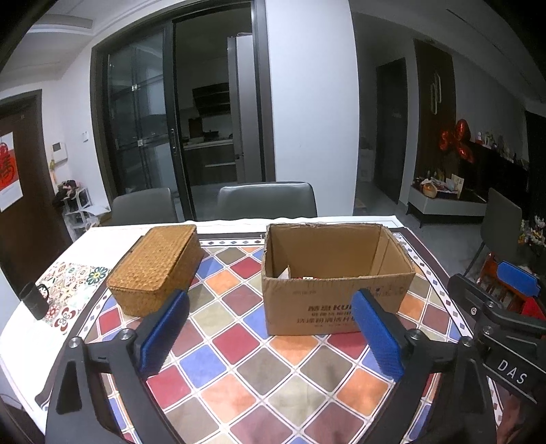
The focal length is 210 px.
[INFO] the surface at (x=226, y=152) depth estimate: 319.1 cm.
[INFO] the surface at (x=325, y=212) distance from viewpoint: 155.7 cm.
[INFO] depth at the surface at (x=253, y=282): 47.5 cm.
[INFO] nearer to lens (the surface at (x=305, y=332) / the surface at (x=115, y=138)): The surface at (x=305, y=332).
[INFO] the surface at (x=288, y=356) camera distance: 31.0 cm.
[INFO] the surface at (x=260, y=209) distance from viewpoint: 77.3 cm.
